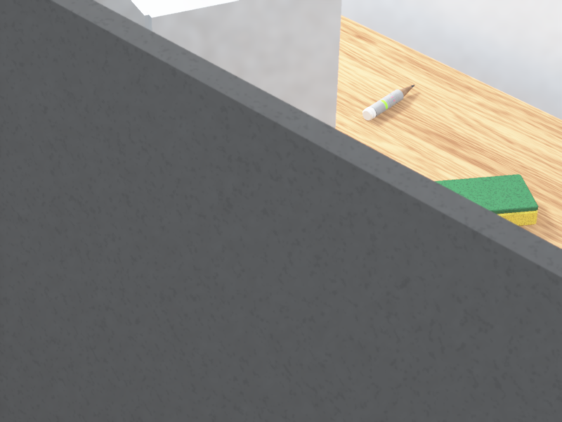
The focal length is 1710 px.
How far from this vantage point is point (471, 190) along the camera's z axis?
1.94 m

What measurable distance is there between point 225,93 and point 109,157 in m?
0.14

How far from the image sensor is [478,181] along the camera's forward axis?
1.96 m

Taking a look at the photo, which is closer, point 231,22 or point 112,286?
point 112,286

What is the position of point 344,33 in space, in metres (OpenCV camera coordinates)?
(0.086, -0.239, 2.306)

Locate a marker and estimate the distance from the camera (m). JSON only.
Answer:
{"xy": [386, 103], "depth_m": 2.127}

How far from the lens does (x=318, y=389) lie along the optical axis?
1.04 m

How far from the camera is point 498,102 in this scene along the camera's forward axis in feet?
7.09

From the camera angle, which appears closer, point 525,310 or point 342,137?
point 525,310

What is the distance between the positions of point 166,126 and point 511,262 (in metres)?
0.27

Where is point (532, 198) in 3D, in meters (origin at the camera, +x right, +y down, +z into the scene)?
(0.284, -0.014, 1.931)

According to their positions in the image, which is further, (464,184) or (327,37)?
(464,184)

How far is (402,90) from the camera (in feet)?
7.07

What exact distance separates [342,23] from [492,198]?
492 mm

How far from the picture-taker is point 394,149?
2061 mm

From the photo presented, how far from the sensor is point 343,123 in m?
2.11

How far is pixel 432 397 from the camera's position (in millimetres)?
960

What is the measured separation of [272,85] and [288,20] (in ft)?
0.20
